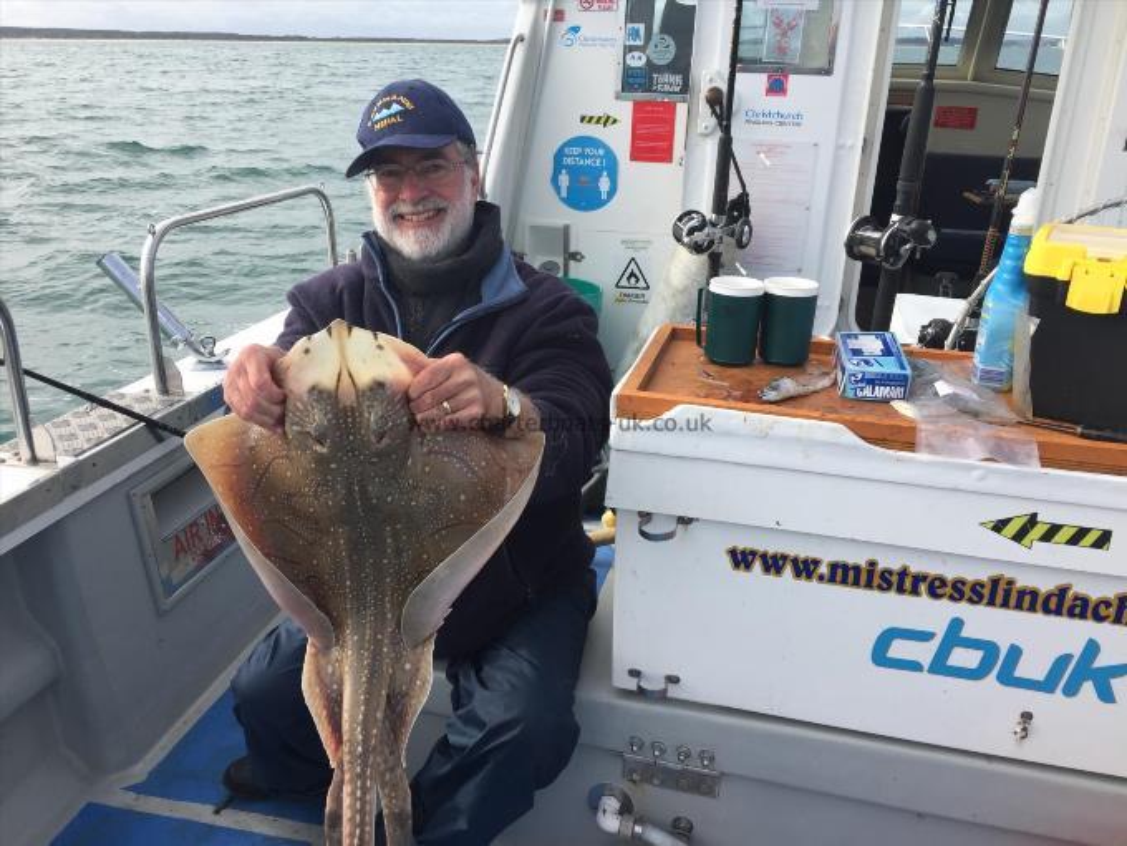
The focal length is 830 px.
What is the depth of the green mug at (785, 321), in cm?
191.5
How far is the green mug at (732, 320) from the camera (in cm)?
191.7
